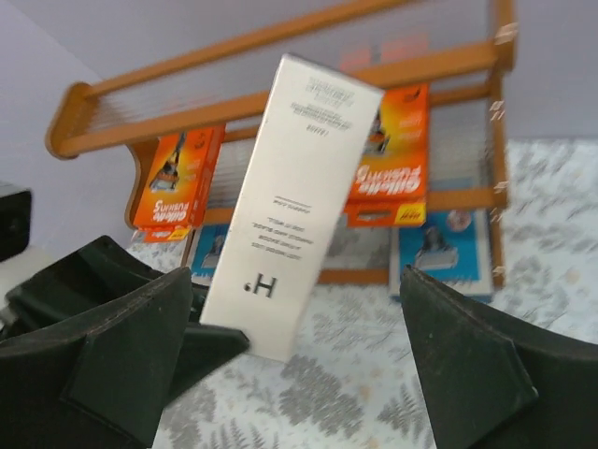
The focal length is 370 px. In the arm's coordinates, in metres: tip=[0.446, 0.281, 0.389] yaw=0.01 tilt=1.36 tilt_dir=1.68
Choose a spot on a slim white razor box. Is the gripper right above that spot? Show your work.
Slim white razor box: pixel (320, 111)
Going straight down, the gripper lands at: (430, 365)
Gap right in the image ≈ 0.013 m (as if seen from straight overhead; perspective puts the point's pixel left of the landing spot)
Gap up in the image ≈ 0.084 m
Image right, in the arm's axes = (cos(yaw), sin(yaw)) = (cos(0.01), sin(0.01)) = (1.000, 0.010)
Image up, in the arm's axes = (-sin(yaw), cos(yaw)) = (-0.010, 1.000)
Move = gap right × image right + gap up × image up = 0.013 × (1.000, 0.010) + 0.084 × (-0.010, 1.000) = (0.012, 0.084) m
Target = tip + move = (0.446, 0.281) + (0.012, 0.084) = (0.458, 0.365) m
Distance to move = √(0.012² + 0.084²) = 0.085 m
Lined up (within 0.02 m)? 0.085 ≥ 0.02, so no
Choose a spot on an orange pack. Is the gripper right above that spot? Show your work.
Orange pack: pixel (173, 201)
Going straight down, the gripper lands at: (430, 365)
Gap right in the image ≈ -0.270 m
Gap up in the image ≈ 0.199 m
Image right, in the arm's axes = (cos(yaw), sin(yaw)) = (cos(0.01), sin(0.01)) = (1.000, 0.010)
Image up, in the arm's axes = (-sin(yaw), cos(yaw)) = (-0.010, 1.000)
Move = gap right × image right + gap up × image up = -0.270 × (1.000, 0.010) + 0.199 × (-0.010, 1.000) = (-0.272, 0.196) m
Target = tip + move = (0.446, 0.281) + (-0.272, 0.196) = (0.174, 0.477) m
Distance to move = √((-0.272)² + 0.196²) = 0.335 m
Lined up (within 0.02 m)? 0.335 ≥ 0.02, so no
